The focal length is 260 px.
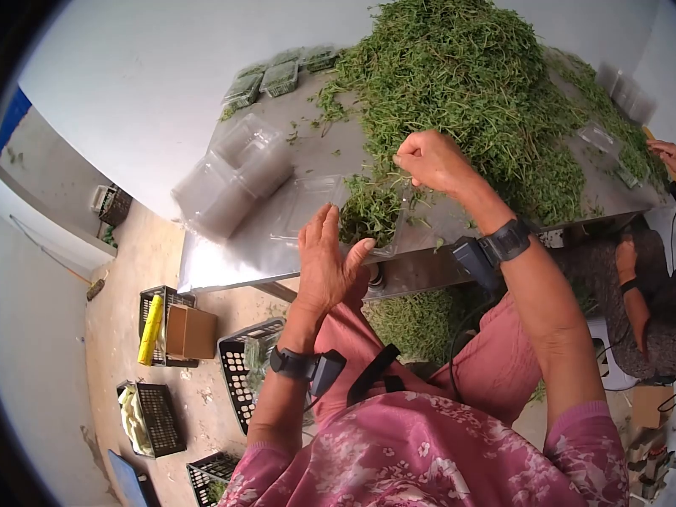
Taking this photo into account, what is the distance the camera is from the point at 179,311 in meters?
1.167

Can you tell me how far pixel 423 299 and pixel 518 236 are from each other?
911 mm

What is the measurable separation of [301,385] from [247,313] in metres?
1.096

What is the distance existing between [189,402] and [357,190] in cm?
167.9

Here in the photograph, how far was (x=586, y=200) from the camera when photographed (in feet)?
1.103

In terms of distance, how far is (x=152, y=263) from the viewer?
1.802 metres

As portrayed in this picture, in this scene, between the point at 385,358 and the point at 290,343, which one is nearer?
the point at 290,343

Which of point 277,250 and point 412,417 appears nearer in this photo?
point 412,417

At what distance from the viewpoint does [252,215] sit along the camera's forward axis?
50.8cm

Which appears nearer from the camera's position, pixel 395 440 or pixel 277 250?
pixel 395 440

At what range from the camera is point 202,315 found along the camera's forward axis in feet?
4.121

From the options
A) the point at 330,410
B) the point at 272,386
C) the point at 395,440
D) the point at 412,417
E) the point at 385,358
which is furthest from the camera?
the point at 385,358

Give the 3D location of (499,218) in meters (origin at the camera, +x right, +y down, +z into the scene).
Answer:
(0.168, -0.039, 0.232)

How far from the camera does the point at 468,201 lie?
246 mm

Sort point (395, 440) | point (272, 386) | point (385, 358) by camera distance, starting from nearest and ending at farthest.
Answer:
1. point (395, 440)
2. point (272, 386)
3. point (385, 358)

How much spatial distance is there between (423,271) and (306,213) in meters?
0.669

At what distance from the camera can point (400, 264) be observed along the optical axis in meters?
1.010

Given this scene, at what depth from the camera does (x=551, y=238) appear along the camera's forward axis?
0.889 metres

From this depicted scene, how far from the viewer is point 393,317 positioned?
1.110 meters

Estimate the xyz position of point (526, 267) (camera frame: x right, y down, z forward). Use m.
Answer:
(0.202, 0.014, 0.227)

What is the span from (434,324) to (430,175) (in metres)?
0.892

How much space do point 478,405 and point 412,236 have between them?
30.3 centimetres

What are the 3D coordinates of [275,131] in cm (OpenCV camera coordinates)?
(-11.6, -21.4, 41.7)
